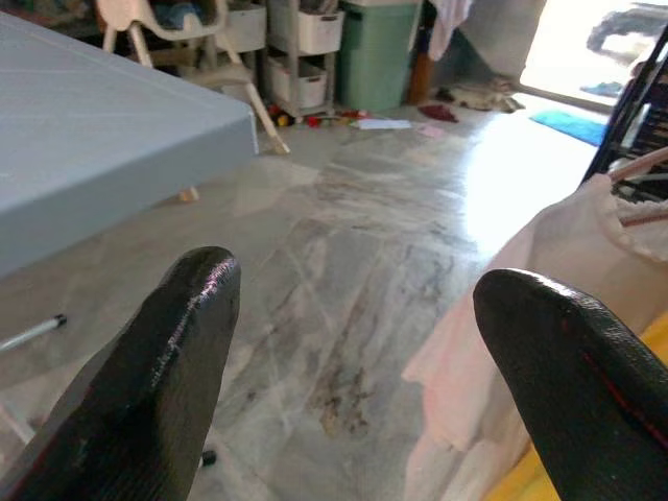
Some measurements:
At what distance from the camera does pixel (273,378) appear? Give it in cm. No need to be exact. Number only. 100
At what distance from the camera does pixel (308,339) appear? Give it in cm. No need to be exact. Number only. 109
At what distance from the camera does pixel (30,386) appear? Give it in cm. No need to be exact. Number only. 92
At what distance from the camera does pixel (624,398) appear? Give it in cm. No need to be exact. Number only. 6
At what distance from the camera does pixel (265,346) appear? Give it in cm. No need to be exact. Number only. 106
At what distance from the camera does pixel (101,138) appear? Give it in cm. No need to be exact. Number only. 34
